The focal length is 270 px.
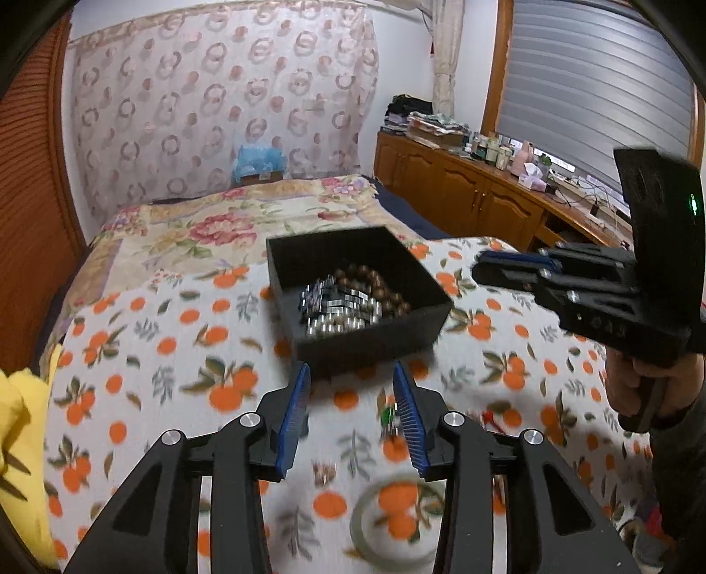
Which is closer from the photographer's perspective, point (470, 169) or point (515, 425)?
point (515, 425)

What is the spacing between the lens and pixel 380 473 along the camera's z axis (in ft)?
0.51

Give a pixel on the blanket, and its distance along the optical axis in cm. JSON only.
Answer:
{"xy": [154, 353], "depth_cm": 19.7}

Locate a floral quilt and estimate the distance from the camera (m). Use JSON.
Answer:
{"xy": [212, 220], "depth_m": 0.982}

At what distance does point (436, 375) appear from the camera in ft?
0.72

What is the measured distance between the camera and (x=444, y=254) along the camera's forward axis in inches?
14.41

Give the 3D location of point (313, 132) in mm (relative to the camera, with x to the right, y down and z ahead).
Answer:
(-294, -1263, 1745)

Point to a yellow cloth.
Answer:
(17, 424)

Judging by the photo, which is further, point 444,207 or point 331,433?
point 444,207

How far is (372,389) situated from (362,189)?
51.05 inches

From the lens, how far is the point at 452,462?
0.200 ft

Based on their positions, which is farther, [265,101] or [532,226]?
[265,101]

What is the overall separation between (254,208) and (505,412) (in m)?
1.16

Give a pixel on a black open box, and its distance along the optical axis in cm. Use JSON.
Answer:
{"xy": [423, 318], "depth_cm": 19.8}

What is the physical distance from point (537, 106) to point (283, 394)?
2.07m

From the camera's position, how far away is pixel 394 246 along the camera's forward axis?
0.898ft

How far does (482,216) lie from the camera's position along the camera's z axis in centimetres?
134.5

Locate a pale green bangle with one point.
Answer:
(366, 512)

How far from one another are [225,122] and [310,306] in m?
1.92

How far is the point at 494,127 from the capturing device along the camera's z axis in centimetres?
148.6

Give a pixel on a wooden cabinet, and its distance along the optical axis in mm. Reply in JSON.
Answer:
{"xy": [463, 186], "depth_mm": 1406}

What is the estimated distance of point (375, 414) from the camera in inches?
7.47

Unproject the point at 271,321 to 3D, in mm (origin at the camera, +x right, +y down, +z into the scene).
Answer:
(-76, 19, 245)
